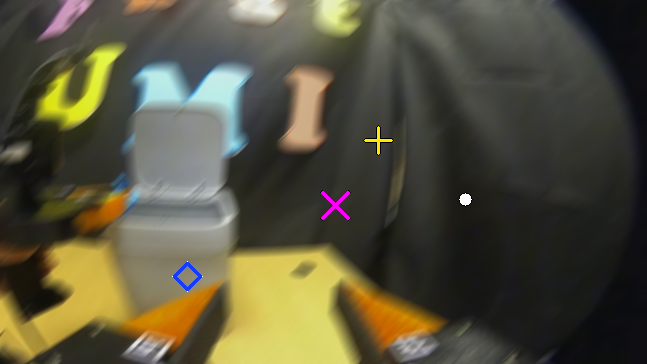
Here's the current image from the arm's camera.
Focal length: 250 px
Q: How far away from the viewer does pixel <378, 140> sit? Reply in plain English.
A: Relative to the camera, pixel <378, 140> sits at a depth of 82.2 cm.
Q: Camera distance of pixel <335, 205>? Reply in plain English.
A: Pixel <335, 205> is at a depth of 86.9 cm.
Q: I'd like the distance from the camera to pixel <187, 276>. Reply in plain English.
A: The distance from the camera to pixel <187, 276> is 26.8 cm.
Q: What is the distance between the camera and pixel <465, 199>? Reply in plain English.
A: The camera sees pixel <465, 199> at a depth of 64.1 cm.
